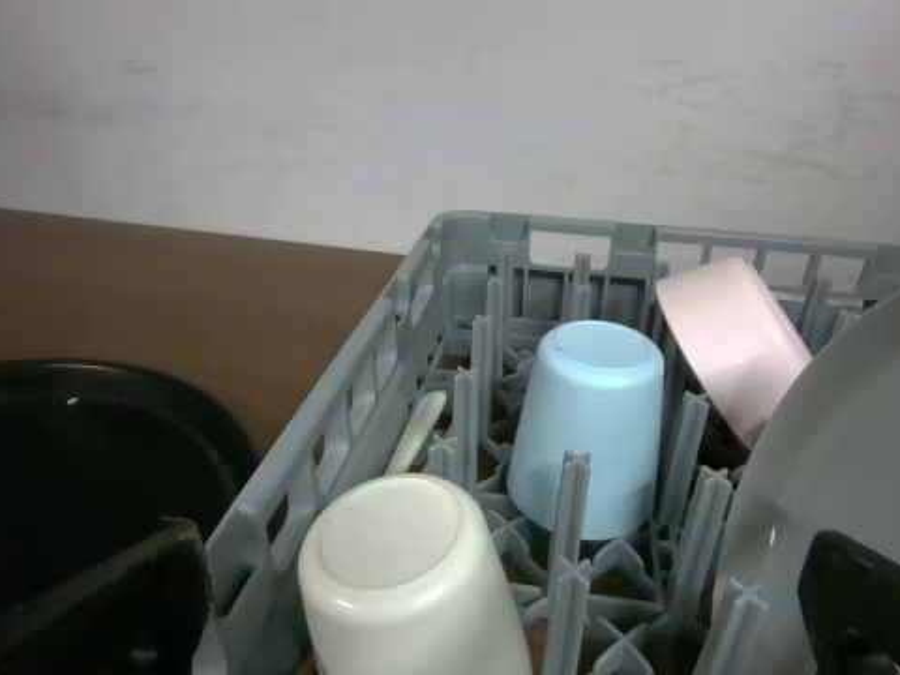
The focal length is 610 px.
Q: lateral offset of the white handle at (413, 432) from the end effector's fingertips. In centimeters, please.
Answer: Left by 4.9 centimeters
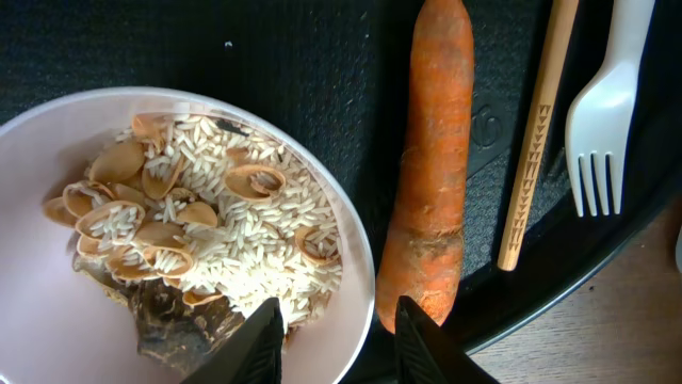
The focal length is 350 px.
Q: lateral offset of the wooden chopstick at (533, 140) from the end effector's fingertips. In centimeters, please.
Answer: Right by 7.5 centimeters
